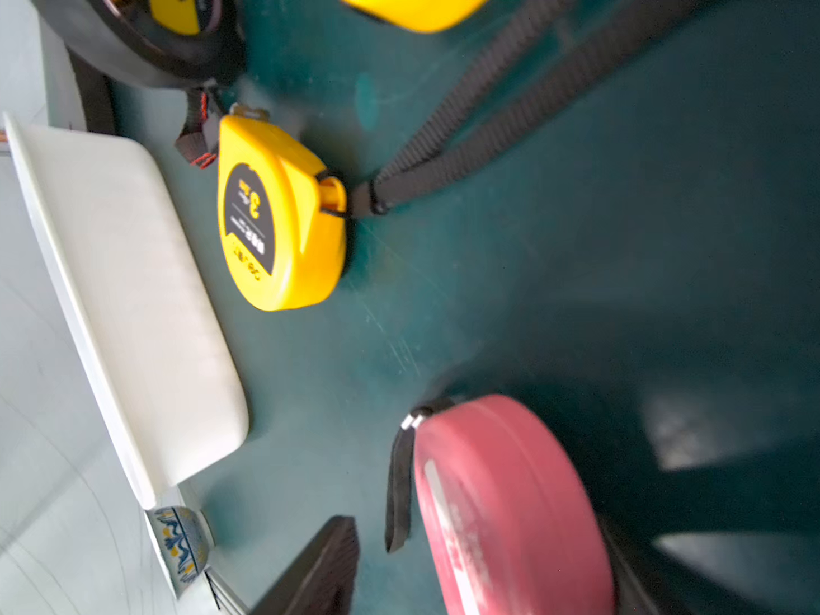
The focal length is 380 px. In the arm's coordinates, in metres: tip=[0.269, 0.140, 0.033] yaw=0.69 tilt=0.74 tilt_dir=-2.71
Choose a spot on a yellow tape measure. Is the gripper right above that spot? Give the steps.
Yellow tape measure: pixel (282, 201)
Where the gripper would land: (514, 490)
Gap right in the picture ≈ -0.072 m
Gap up in the picture ≈ 0.078 m
Picture right, in the arm's axes = (cos(yaw), sin(yaw)) = (cos(0.69), sin(0.69)) = (0.771, 0.637)
Picture up, in the arm's axes = (-sin(yaw), cos(yaw)) = (-0.637, 0.771)
Move = gap right × picture right + gap up × picture up = -0.072 × (0.771, 0.637) + 0.078 × (-0.637, 0.771) = (-0.105, 0.014) m
New position = tip + move = (0.269, 0.140) + (-0.105, 0.014) = (0.164, 0.154) m
Distance to move = √((-0.105)² + 0.014²) = 0.106 m
Lined up (within 0.02 m)? 0.106 ≥ 0.02, so no
